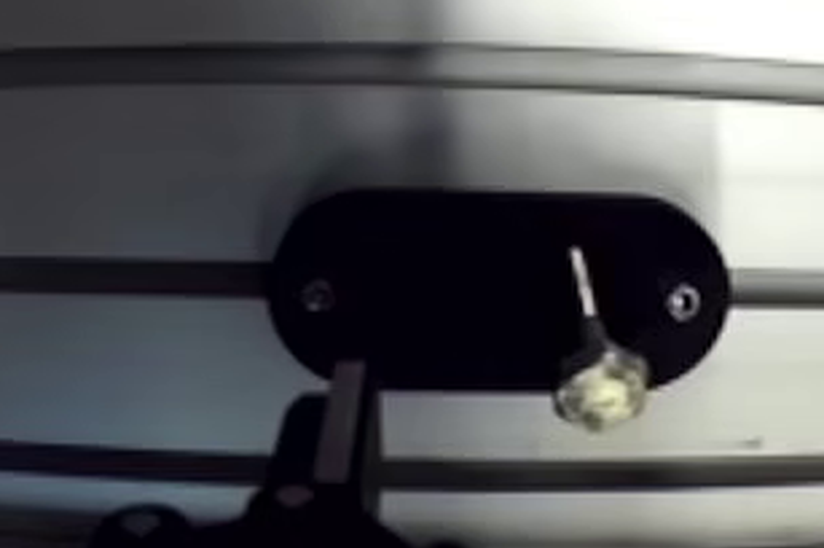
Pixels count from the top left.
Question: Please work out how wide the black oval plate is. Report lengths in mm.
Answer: 43

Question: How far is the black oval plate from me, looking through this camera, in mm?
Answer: 225

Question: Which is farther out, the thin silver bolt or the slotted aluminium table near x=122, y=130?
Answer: slotted aluminium table

